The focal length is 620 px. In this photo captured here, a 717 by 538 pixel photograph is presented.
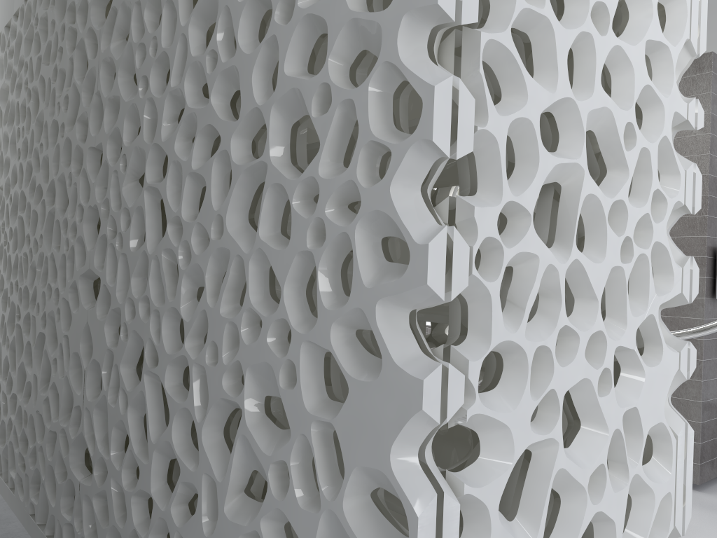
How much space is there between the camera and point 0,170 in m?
4.34

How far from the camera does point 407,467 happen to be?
1233mm

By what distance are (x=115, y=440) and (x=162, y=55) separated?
1.47 meters

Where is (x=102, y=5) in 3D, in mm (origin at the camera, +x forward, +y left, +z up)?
(2837, 1169, 1201)

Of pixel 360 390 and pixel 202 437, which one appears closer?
pixel 360 390

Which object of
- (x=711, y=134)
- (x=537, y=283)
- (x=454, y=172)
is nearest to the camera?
(x=537, y=283)

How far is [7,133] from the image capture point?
4.23m

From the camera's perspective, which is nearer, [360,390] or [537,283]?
[360,390]

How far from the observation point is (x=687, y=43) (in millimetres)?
1933

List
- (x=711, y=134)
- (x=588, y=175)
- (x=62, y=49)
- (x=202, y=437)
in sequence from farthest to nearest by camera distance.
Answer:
(x=711, y=134) > (x=62, y=49) > (x=202, y=437) > (x=588, y=175)

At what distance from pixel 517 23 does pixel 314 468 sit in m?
1.17

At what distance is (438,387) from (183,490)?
115 cm

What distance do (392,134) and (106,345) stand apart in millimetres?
1735

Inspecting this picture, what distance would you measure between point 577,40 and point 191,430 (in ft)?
5.58

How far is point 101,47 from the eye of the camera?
8.91 feet

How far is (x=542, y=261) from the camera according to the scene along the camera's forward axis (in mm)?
1418

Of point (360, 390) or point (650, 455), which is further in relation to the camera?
point (650, 455)

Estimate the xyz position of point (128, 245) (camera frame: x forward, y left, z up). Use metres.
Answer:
(2.37, 0.88, 0.09)

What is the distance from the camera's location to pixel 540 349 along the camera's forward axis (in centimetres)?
145

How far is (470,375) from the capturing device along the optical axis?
126cm

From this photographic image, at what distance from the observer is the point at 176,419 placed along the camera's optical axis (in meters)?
2.01

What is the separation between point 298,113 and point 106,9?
6.29 feet

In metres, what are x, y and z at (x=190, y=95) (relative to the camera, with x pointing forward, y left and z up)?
(2.04, 0.55, 0.57)
